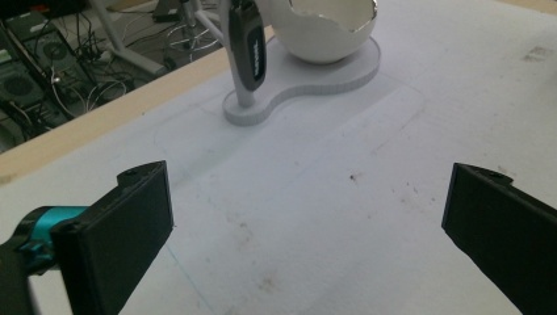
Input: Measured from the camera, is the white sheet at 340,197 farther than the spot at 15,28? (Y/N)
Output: N.
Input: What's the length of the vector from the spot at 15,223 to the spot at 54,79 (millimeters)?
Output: Straight line: 1270 mm.
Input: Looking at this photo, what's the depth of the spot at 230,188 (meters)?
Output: The spot at 230,188 sits about 0.276 m away.
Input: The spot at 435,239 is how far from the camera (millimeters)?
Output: Roughly 231 mm.
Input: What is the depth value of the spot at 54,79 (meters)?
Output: The spot at 54,79 sits about 1.228 m away.
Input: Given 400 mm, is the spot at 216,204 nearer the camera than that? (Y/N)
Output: Y.
